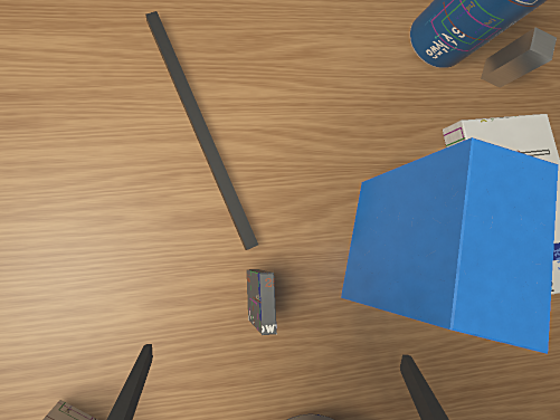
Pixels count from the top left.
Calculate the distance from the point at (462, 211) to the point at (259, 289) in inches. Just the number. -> 4
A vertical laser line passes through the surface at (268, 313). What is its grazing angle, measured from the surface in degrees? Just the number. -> 90
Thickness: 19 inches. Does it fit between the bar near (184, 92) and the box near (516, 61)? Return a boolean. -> false
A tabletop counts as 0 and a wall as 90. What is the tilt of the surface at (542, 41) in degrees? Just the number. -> 0
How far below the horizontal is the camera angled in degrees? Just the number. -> 75
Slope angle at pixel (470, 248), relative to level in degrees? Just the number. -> 0
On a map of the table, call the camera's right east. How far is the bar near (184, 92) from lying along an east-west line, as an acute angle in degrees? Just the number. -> 65
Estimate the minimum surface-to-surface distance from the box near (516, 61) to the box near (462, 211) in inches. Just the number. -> 5
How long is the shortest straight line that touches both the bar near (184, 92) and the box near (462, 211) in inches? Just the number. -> 3
